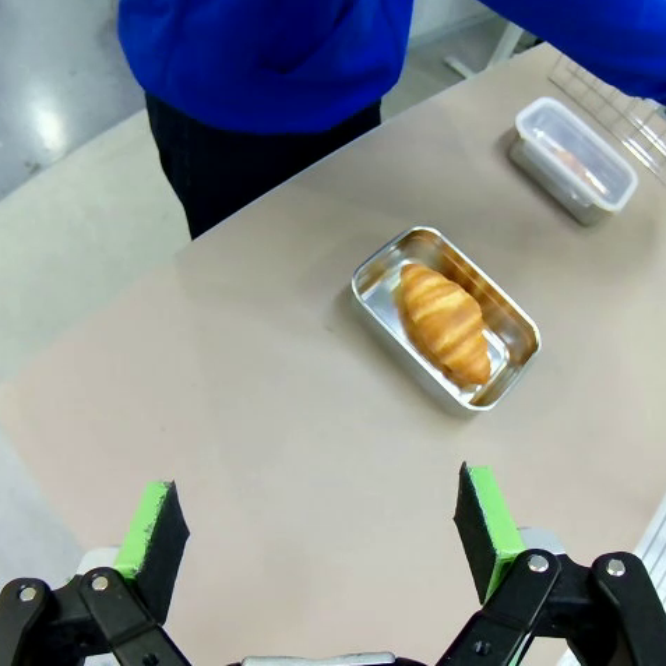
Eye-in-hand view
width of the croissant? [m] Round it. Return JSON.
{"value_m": 0.08}
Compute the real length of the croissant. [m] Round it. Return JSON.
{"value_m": 0.12}
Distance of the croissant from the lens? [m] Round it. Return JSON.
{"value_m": 0.49}
